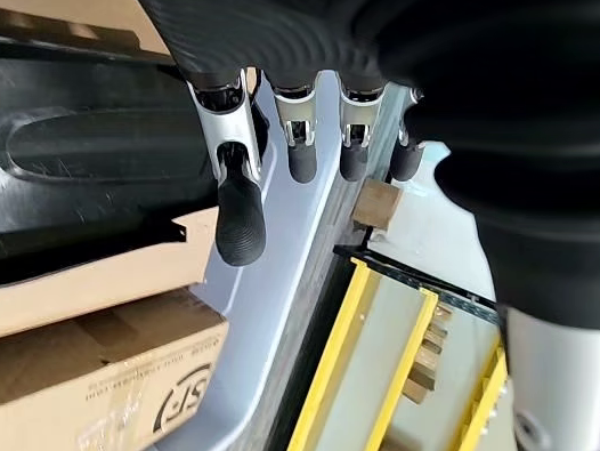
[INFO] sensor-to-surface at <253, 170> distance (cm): 13
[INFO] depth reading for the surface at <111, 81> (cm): 27
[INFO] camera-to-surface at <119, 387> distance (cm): 32
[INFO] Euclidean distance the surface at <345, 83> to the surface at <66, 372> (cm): 30
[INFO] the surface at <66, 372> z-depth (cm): 28
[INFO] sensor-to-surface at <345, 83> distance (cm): 14
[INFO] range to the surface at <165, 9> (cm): 8
